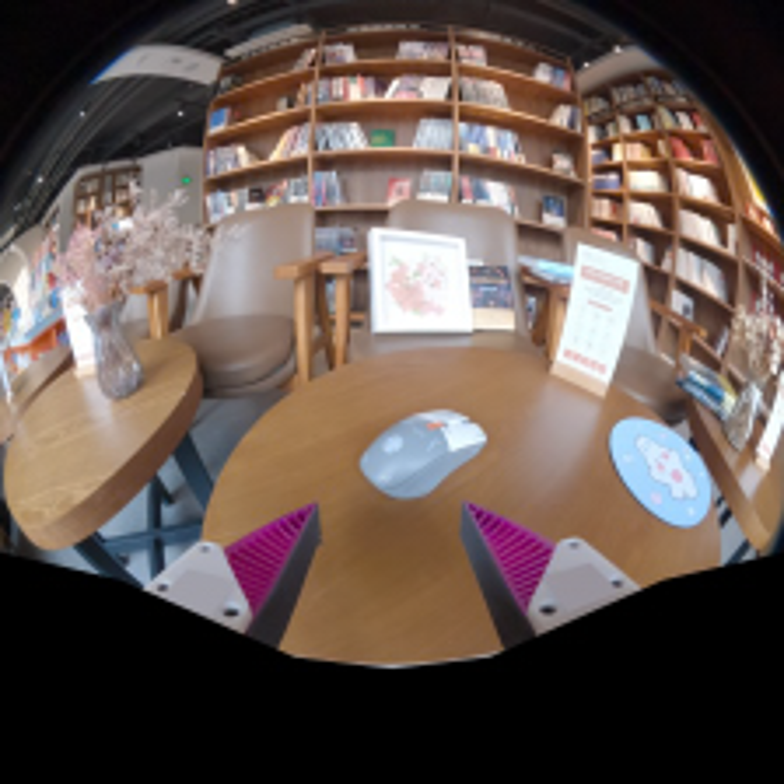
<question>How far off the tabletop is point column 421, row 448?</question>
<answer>It's 0.036 metres up.</answer>
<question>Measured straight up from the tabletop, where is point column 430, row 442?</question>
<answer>Its height is 0.038 metres.</answer>
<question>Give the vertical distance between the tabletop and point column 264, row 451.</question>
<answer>Its height is 0.000 metres.</answer>
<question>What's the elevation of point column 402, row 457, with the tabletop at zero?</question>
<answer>It's 0.030 metres up.</answer>
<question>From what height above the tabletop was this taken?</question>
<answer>It's 0.209 metres up.</answer>
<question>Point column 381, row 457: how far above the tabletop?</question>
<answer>Its height is 0.025 metres.</answer>
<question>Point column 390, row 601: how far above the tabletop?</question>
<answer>Its height is 0.000 metres.</answer>
